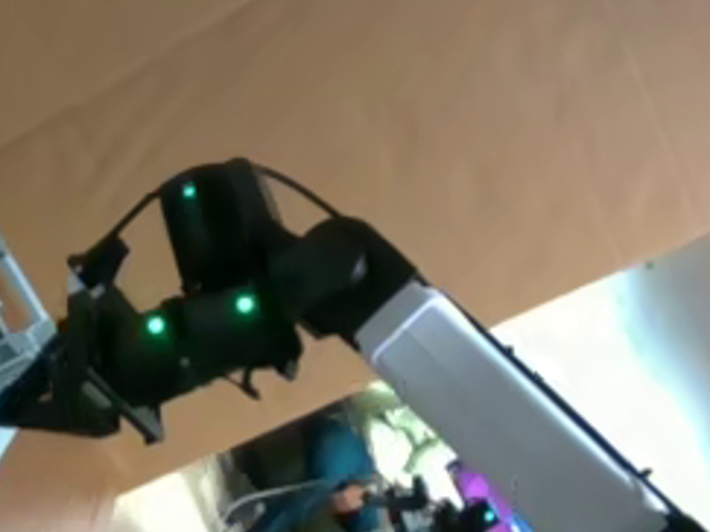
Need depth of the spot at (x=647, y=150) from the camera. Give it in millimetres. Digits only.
980
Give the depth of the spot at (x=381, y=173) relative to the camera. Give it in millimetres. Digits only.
972
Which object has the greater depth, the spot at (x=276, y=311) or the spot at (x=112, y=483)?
spot at (x=112, y=483)
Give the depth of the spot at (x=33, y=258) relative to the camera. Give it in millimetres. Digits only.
972
